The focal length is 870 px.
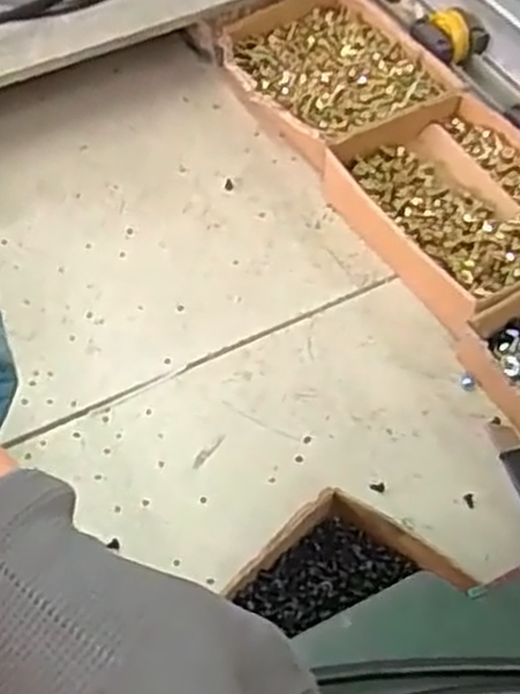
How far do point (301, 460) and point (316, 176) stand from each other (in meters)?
0.296

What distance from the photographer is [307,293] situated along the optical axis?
0.709m

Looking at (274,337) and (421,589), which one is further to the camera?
(274,337)

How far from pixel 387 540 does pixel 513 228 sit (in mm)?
295

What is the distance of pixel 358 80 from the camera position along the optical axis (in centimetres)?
82.2

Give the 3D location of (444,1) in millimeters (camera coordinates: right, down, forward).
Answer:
(173, -321, 845)

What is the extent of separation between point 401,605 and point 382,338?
266mm

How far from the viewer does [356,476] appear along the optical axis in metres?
0.606

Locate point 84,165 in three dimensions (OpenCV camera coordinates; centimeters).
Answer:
(-16.3, -16.7, 82.7)

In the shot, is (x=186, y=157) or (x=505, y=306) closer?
(x=505, y=306)

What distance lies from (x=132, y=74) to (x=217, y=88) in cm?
10.2

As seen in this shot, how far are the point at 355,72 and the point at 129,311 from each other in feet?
1.058

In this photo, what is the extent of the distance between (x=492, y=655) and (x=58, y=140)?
24.65 inches

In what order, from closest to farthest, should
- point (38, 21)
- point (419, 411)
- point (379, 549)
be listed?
point (379, 549)
point (419, 411)
point (38, 21)

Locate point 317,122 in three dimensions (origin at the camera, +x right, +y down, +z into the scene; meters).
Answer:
(0.051, -0.198, 0.795)

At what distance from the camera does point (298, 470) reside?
0.615 metres

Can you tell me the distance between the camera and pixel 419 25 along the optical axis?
2.753 ft

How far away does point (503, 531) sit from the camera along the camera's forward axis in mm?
575

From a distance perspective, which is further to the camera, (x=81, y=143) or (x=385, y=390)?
(x=81, y=143)

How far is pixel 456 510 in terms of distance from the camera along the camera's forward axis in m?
0.586

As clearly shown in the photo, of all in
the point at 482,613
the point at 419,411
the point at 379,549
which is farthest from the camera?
the point at 419,411

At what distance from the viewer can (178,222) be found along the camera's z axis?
772 mm

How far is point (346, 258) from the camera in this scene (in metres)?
0.730
